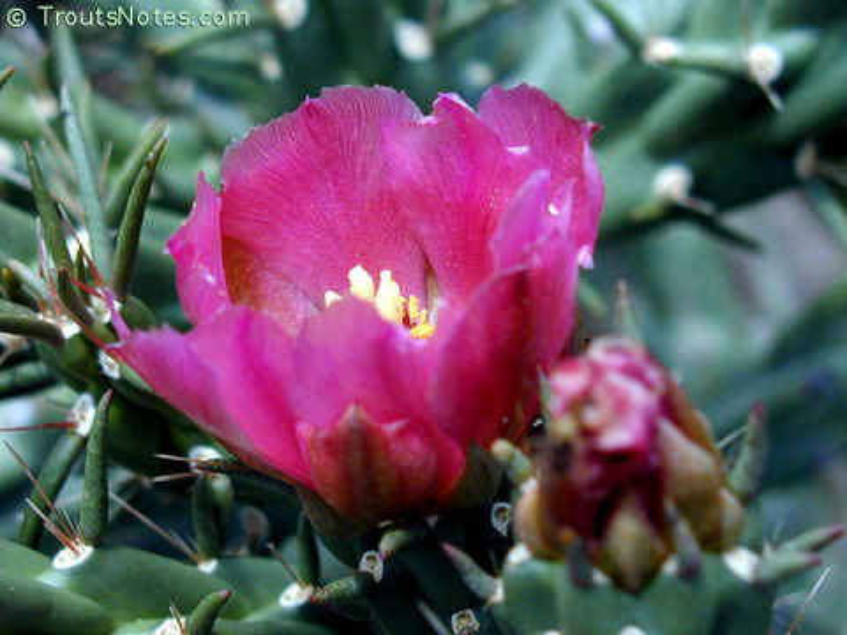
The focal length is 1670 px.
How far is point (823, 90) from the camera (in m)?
0.23
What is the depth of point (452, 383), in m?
0.14
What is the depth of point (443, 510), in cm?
15.7
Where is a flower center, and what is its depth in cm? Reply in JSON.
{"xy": [387, 300], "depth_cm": 16.9}
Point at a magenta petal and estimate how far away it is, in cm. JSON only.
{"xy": [318, 200], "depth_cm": 17.0}
